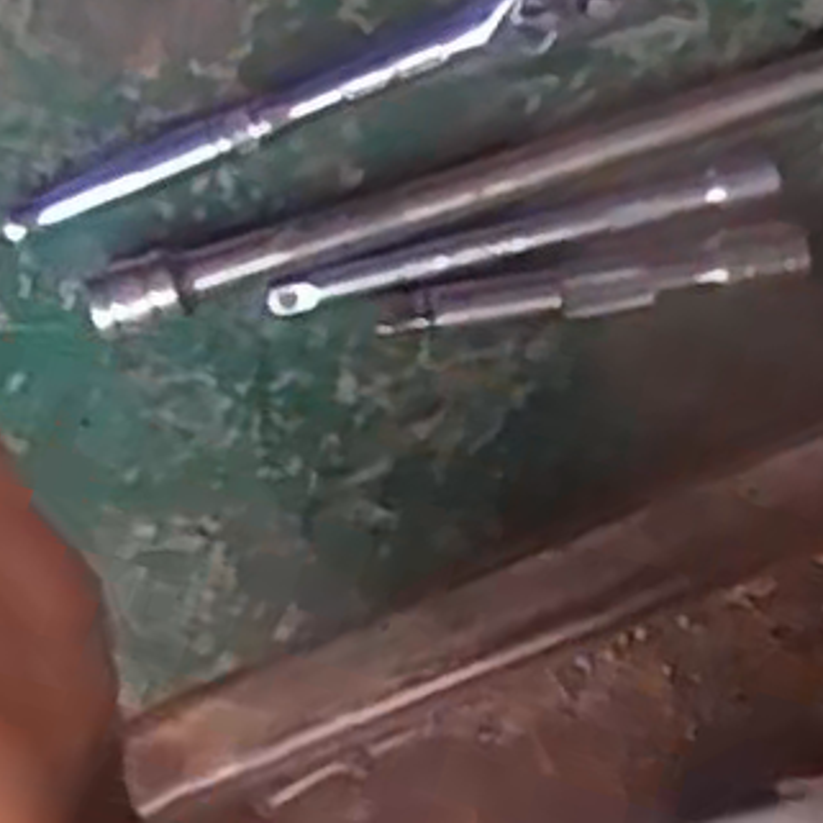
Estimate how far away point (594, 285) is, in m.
0.496
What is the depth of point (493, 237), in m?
0.506
